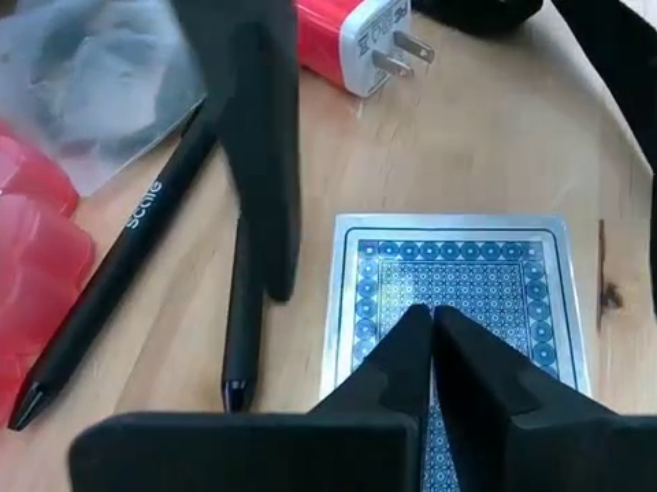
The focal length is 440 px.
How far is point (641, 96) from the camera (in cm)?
15.2
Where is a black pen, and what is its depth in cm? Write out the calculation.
Position in the image: (58, 361)
Edges: (100, 266), (130, 285)
Size in pixels = √((130 - 100)² + (285 - 266)²) = 36 px
Physical size ≈ 1.0 cm
Distance from the camera = focal length · physical size / size in pixels = 440 · 1.0 / 36 = 12.2 cm
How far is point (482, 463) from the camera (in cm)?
6.2
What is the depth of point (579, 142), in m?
0.153
